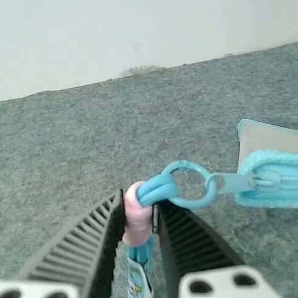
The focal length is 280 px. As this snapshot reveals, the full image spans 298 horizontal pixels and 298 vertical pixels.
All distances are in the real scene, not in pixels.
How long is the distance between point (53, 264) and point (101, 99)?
1.058 ft

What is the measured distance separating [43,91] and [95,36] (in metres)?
0.12

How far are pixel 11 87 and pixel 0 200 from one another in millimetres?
198

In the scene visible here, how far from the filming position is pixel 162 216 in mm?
110

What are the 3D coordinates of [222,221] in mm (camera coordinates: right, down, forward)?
(60, 60, 227)

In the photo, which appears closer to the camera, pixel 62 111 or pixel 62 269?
pixel 62 269

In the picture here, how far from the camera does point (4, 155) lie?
1.103 ft

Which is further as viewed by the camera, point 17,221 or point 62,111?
point 62,111

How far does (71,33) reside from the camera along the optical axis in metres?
0.37

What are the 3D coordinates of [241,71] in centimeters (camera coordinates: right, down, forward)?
(12.2, -10.3, 37.1)

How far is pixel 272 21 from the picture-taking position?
15.28 inches

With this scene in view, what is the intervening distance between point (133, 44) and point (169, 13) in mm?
63

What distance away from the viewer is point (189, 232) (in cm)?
9.9

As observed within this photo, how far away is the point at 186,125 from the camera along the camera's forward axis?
0.32 meters

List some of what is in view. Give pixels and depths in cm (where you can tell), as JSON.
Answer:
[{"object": "blue cord strap", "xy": [153, 189]}, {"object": "blue ring", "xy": [186, 184]}, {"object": "pale wall", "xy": [83, 37], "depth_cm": 38.0}, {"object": "zip slider", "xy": [235, 182]}]

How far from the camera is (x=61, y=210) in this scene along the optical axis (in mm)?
269

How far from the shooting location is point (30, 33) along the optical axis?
14.50 inches

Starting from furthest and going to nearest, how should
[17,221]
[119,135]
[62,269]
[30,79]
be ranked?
[30,79] > [119,135] > [17,221] > [62,269]
